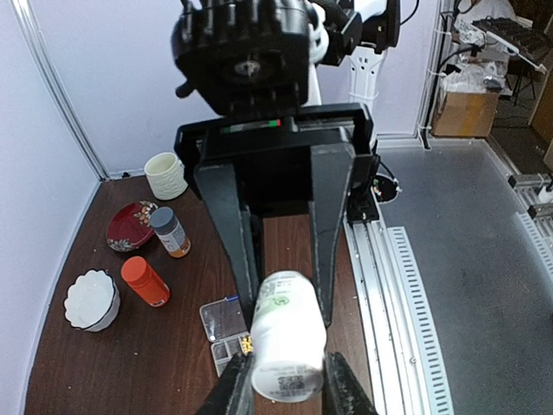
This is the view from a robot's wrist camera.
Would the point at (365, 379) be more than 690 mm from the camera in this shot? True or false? False
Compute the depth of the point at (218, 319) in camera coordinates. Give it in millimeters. About 466 mm.
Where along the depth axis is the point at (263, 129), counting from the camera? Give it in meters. About 0.131 m.
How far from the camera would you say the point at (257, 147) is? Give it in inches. Estimated at 5.0 in.
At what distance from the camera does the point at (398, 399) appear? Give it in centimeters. About 36.9 cm from the camera.
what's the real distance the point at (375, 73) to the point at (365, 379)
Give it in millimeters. Approximately 493 mm.
